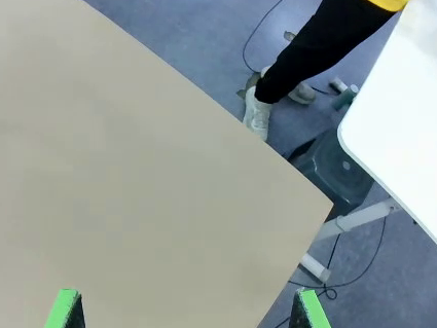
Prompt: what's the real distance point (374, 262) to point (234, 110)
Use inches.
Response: 41.1 in

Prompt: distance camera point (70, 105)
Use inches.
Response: 25.3 in

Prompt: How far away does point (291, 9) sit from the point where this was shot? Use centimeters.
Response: 222.6 cm

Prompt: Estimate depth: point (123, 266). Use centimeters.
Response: 57.3 cm

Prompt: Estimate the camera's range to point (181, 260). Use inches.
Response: 23.8 in

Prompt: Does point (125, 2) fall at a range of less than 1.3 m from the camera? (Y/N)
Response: N

